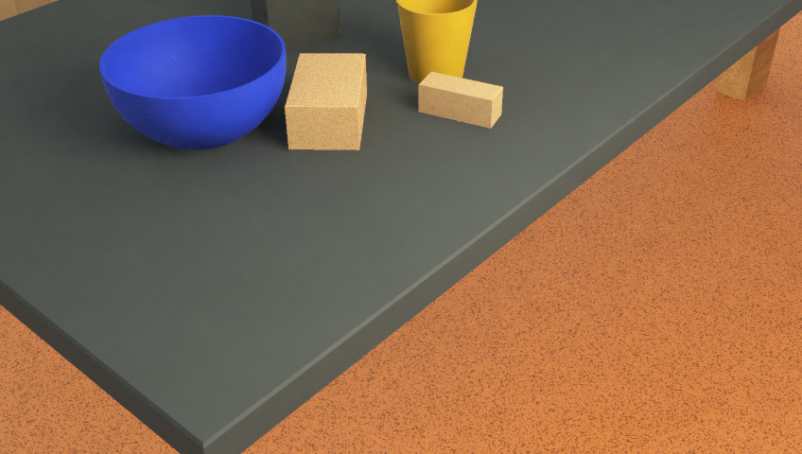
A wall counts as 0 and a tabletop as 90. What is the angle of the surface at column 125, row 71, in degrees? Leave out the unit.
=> 16
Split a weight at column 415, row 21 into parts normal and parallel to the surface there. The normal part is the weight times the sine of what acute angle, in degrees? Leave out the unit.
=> 8
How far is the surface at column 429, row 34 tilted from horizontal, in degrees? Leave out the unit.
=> 82
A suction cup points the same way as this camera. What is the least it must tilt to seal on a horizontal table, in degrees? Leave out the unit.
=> 53
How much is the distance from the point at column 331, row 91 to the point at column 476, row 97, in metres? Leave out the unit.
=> 0.12
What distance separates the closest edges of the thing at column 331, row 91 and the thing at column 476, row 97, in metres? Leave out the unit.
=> 0.05
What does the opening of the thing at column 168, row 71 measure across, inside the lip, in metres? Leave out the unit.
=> 0.15
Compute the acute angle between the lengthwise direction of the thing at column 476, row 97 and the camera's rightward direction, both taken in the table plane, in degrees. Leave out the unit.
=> 26
